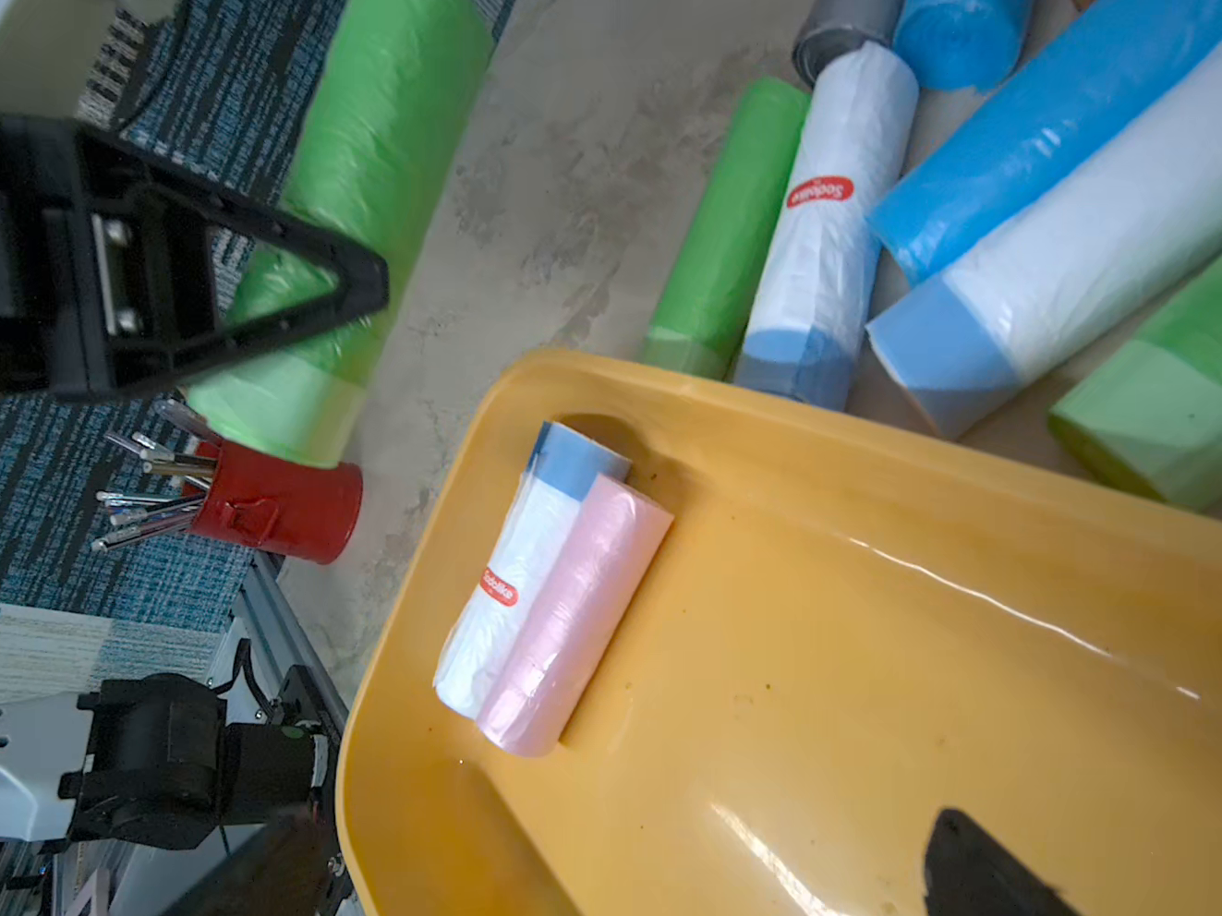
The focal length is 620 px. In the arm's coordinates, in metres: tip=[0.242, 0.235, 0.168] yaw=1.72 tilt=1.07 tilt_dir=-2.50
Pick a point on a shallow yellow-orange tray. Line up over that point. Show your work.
Shallow yellow-orange tray: at (897, 708)
Where the gripper would land: (940, 818)
Gap right in the image ~ -0.007 m
Gap up in the image ~ 0.032 m
Image right, in the arm's axes = (cos(yaw), sin(yaw)) = (cos(1.72), sin(1.72)) = (-0.149, 0.989)
Image up, in the arm's axes = (-sin(yaw), cos(yaw)) = (-0.989, -0.149)
Move = gap right * image right + gap up * image up = -0.007 * (-0.149, 0.989) + 0.032 * (-0.989, -0.149) = (-0.031, -0.012) m
Goal = tip + move = (0.242, 0.235) + (-0.031, -0.012) = (0.211, 0.223) m
Length of the move = sqrt((-0.031)**2 + (-0.012)**2) = 0.033 m
Lined up before the move (within 0.02 m)? 0.033 >= 0.02, so no
